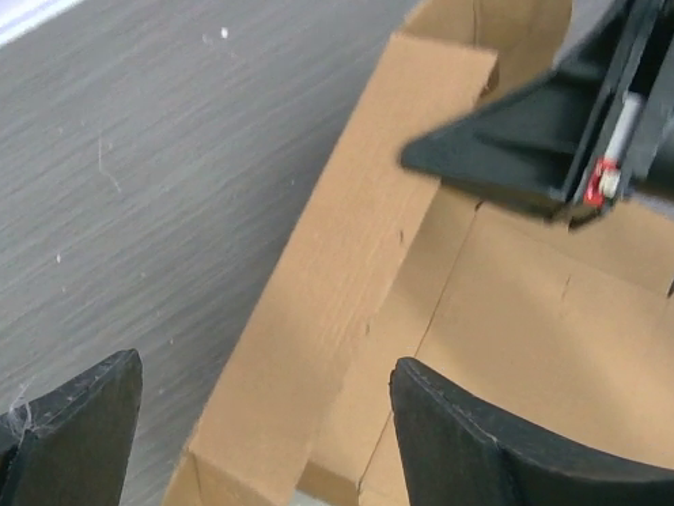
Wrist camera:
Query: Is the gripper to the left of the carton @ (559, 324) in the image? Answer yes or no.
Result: Yes.
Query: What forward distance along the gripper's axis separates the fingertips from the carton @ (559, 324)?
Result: Approximately 19.1 centimeters.
